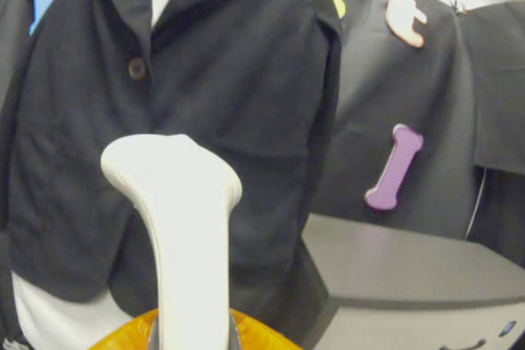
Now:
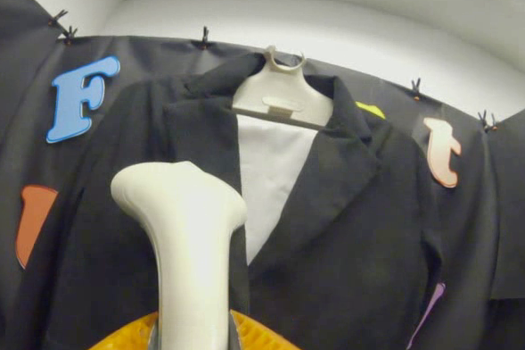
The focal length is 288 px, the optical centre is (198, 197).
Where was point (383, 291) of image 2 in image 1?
[269, 45]
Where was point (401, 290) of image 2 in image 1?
[290, 49]
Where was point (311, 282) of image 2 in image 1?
[199, 35]
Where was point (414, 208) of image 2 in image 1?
[300, 0]
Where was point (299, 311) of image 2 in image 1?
[192, 52]
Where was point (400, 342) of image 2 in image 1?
[302, 92]
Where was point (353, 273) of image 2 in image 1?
[236, 31]
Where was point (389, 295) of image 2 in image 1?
[277, 49]
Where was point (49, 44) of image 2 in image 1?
out of view
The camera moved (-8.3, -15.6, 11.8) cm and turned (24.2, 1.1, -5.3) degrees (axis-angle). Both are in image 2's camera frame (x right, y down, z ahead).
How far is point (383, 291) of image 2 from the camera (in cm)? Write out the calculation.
In image 1: (269, 45)
Lens distortion: too large to triangulate
Depth by eye ≈ 20.8 cm
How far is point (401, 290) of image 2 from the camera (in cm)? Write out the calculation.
In image 1: (290, 49)
Lens distortion: too large to triangulate
Depth by eye ≈ 20.9 cm
